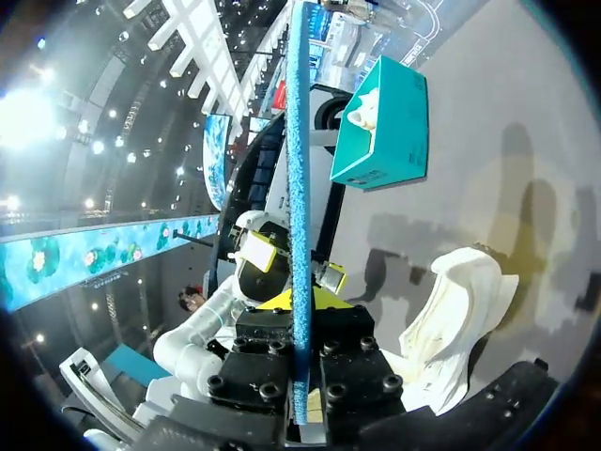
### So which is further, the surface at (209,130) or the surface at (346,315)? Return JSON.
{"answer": "surface at (209,130)"}

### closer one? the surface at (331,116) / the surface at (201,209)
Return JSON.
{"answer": "surface at (331,116)"}

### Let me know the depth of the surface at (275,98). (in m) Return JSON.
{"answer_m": 6.48}

